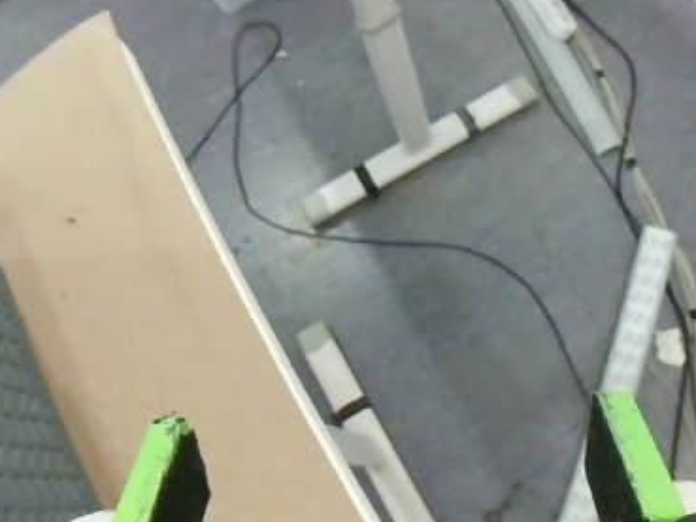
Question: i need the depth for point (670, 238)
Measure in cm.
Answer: 112.0

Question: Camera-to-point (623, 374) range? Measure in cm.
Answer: 108.1

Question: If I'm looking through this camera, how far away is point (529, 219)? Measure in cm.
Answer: 124.0

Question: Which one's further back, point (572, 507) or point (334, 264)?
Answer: point (334, 264)

